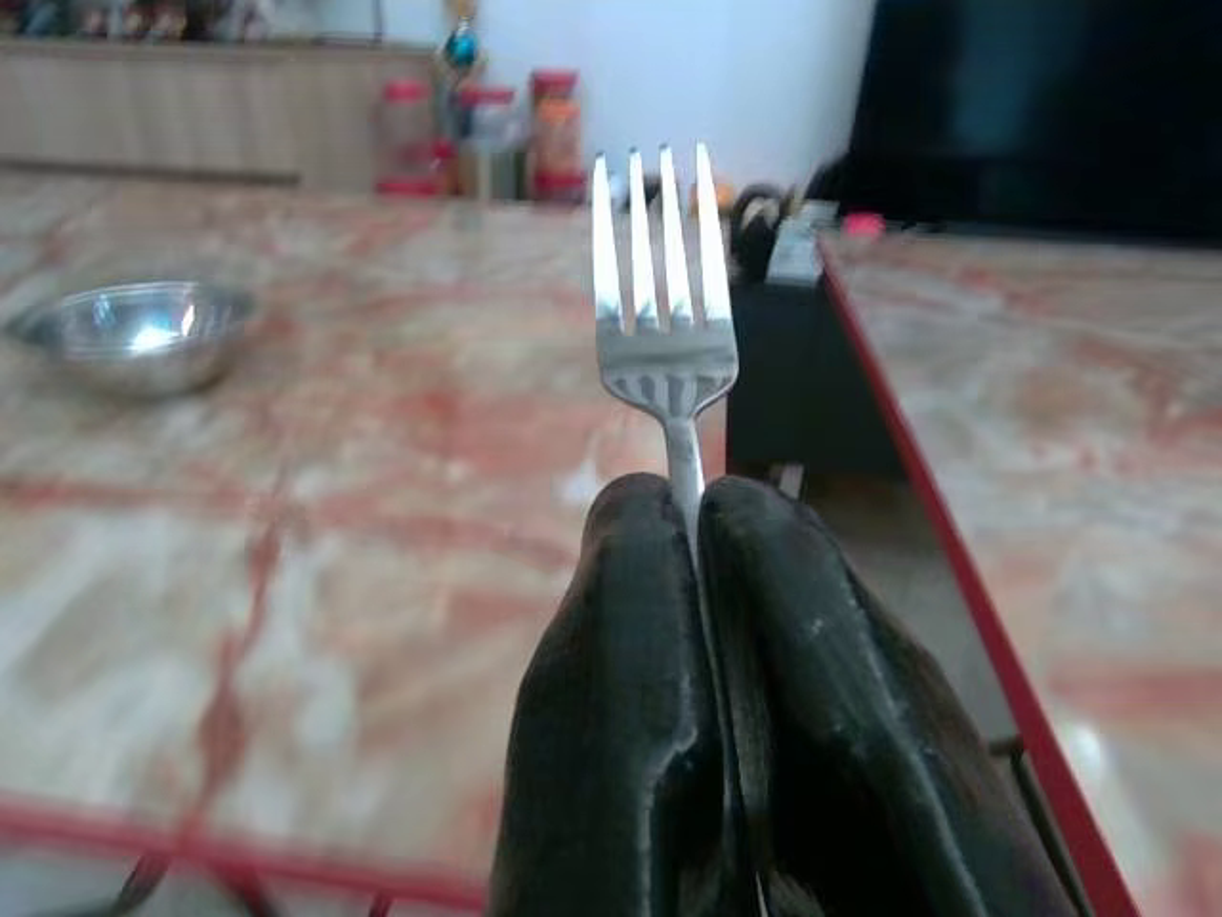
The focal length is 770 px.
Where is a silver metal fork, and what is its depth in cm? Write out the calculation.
Pixel: (669, 363)
Endpoints: (600, 362), (733, 345)
Size in the image = √((733 − 600)² + (362 − 345)²) = 134 px
True size ≈ 2.2 cm
Depth = focal length × true size / size in the image = 770 × 2.2 / 134 = 12.6 cm
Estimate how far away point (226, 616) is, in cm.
27.8
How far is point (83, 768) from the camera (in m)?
0.221
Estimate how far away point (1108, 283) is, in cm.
80.5
